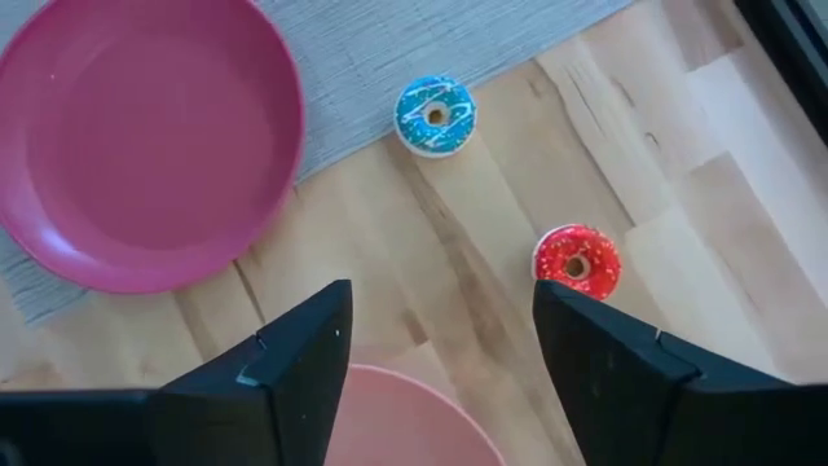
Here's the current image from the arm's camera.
To hold on to the red donut seen at <576, 260> with a single half-width crop, which side should I cut away, right or left?
(A) left
(B) right
Answer:
(A) left
For the red donut seen at <576, 260> to have a larger x coordinate than the blue donut seen at <435, 115>, which way must the x-axis increase across the image: left or right?
(A) left
(B) right
Answer:
(B) right
